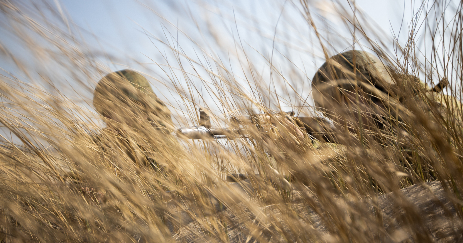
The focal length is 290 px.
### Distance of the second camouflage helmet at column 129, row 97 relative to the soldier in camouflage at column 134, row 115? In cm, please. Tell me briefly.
14.1 cm

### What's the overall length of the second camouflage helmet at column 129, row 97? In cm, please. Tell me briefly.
It comes to about 27.4 cm.

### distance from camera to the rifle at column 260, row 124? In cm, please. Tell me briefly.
Its depth is about 94.1 cm.

